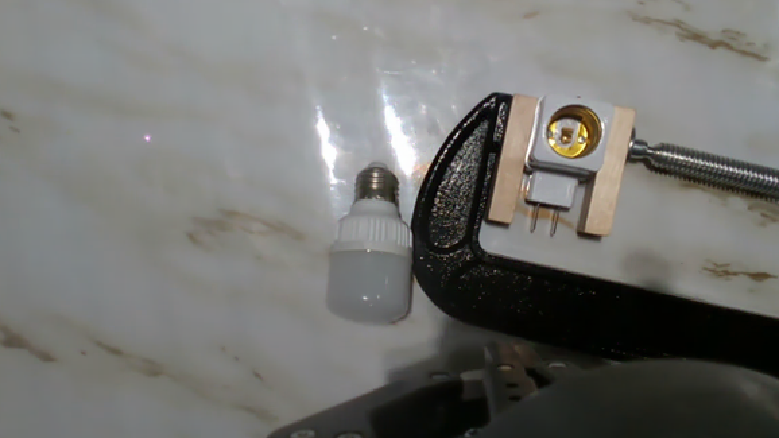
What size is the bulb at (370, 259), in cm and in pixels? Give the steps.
True size ~ 9.7 cm
Edge pixels: (366, 321), (378, 164)
Size in pixels = sqrt((378 - 366)**2 + (321 - 164)**2) = 157 px
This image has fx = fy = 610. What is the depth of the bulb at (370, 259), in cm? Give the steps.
Depth = focal length * true size / size in pixels = 610 * 9.7 / 157 = 37.7 cm
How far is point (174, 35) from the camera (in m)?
0.387
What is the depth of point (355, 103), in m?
0.384
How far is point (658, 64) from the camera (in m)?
0.379
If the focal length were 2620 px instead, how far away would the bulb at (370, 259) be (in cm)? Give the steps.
Depth = focal length * true size / size in pixels = 2620 * 9.7 / 157 = 161.9 cm
